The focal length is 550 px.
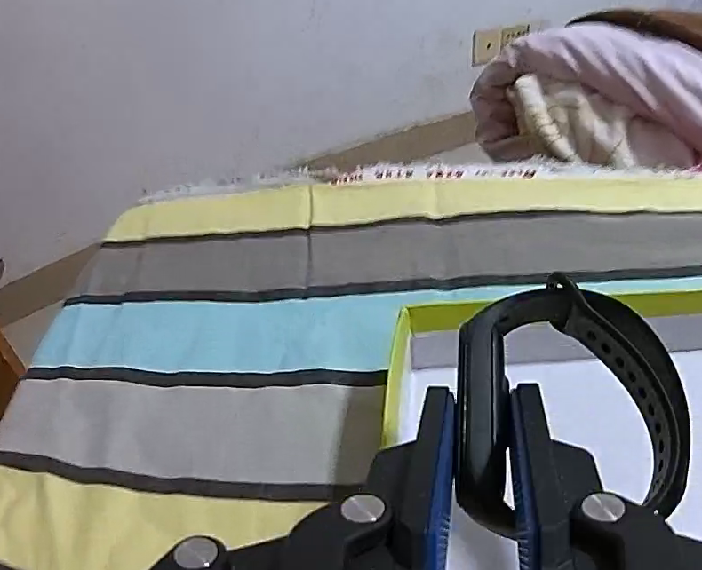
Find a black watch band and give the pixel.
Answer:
(630, 388)

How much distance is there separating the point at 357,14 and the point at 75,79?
61.0 centimetres

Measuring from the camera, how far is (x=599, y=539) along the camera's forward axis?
0.066 m

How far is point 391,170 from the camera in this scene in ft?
1.090

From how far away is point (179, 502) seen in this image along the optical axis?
18.5 cm

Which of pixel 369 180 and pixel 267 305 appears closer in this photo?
pixel 267 305

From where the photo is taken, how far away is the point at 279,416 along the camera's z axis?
8.25 inches

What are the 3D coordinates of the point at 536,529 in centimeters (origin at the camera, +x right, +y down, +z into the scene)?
(2.5, 3.6, 7.0)

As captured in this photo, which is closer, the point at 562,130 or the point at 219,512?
the point at 219,512

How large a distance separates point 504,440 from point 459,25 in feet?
4.220

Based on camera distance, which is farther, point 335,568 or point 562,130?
point 562,130

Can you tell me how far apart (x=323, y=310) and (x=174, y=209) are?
14.5 centimetres

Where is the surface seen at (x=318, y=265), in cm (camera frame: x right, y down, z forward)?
(-1.6, -0.9, 27.5)

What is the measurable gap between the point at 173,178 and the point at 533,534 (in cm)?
117.5

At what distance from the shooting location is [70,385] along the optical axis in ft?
0.763

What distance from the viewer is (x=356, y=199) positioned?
314 mm

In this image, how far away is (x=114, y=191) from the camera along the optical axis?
1092 millimetres

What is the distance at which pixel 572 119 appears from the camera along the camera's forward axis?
1.718 ft
